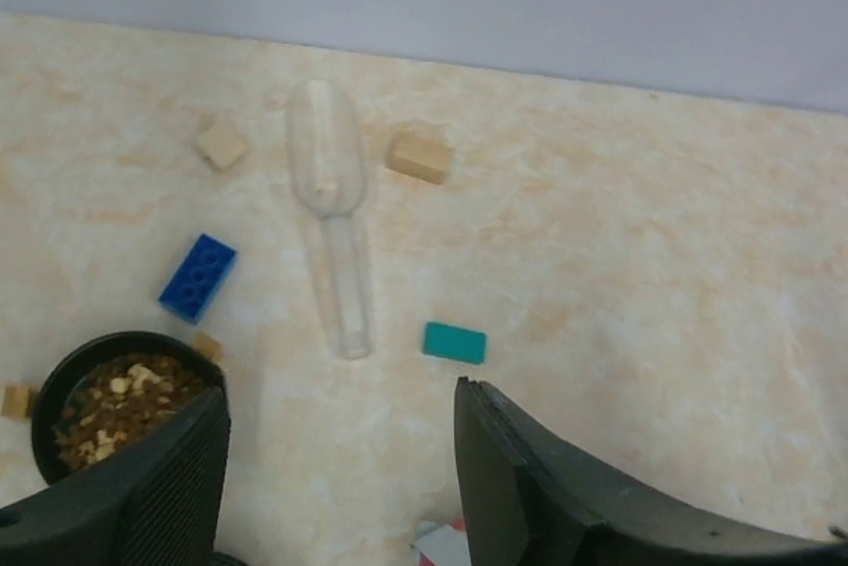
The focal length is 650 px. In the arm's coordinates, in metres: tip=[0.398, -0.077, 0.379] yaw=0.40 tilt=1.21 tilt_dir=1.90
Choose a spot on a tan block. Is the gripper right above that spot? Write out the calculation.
Tan block: at (420, 159)
Where the gripper would land: (264, 493)
Error right in the image ≈ 0.120 m
Error up in the image ≈ 0.276 m
Image right, in the arm's axes = (cos(yaw), sin(yaw)) = (cos(0.40), sin(0.40)) = (0.921, 0.389)
Image up, in the arm's axes = (-sin(yaw), cos(yaw)) = (-0.389, 0.921)
Move = error right * image right + error up * image up = 0.120 * (0.921, 0.389) + 0.276 * (-0.389, 0.921) = (0.003, 0.301) m
New position = tip + move = (0.398, -0.077) + (0.003, 0.301) = (0.401, 0.224) m
Distance to move = sqrt(0.003^2 + 0.301^2) = 0.301 m
Lined up (within 0.02 m)? 0.301 >= 0.02, so no
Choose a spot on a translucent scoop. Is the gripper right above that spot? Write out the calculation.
Translucent scoop: at (326, 156)
Where the gripper would land: (264, 493)
Error right in the image ≈ 0.041 m
Error up in the image ≈ 0.282 m
Image right, in the arm's axes = (cos(yaw), sin(yaw)) = (cos(0.40), sin(0.40)) = (0.921, 0.389)
Image up, in the arm's axes = (-sin(yaw), cos(yaw)) = (-0.389, 0.921)
Move = error right * image right + error up * image up = 0.041 * (0.921, 0.389) + 0.282 * (-0.389, 0.921) = (-0.072, 0.276) m
New position = tip + move = (0.398, -0.077) + (-0.072, 0.276) = (0.326, 0.199) m
Distance to move = sqrt((-0.072)^2 + 0.276^2) = 0.285 m
Lined up (within 0.02 m)? 0.285 >= 0.02, so no
